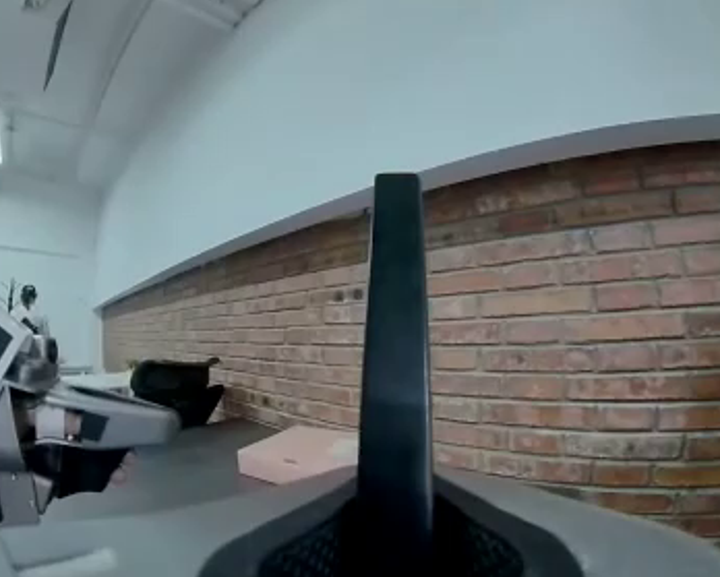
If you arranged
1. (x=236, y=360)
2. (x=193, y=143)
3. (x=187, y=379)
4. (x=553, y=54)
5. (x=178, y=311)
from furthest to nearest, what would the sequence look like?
1. (x=178, y=311)
2. (x=193, y=143)
3. (x=236, y=360)
4. (x=187, y=379)
5. (x=553, y=54)

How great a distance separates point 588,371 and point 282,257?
96.4cm

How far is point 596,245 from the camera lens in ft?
1.665

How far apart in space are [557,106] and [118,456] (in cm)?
74.2

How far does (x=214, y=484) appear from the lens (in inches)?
23.70

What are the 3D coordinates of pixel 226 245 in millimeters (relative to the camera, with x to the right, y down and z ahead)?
(-503, -166, 1156)

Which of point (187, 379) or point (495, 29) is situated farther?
point (187, 379)

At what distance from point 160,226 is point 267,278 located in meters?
1.005

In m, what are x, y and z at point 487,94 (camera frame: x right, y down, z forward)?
(0.243, -0.393, 0.543)

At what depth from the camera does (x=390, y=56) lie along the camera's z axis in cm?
71.9

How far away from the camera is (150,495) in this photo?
0.527m

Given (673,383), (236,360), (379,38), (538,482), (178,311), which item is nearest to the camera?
(673,383)

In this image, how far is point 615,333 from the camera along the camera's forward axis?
46.9cm

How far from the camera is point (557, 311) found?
54.4 centimetres

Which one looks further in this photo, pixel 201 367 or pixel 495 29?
pixel 201 367

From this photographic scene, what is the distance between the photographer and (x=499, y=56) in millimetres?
530

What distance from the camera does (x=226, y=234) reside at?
1117 millimetres

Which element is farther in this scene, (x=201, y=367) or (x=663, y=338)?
(x=201, y=367)

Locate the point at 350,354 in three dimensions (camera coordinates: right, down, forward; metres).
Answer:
(-0.028, 0.184, 0.862)

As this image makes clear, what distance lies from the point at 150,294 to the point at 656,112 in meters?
2.647

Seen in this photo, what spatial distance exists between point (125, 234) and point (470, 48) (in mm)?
2742

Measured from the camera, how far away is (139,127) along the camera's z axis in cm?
253.3

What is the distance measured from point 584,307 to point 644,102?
1.271ft
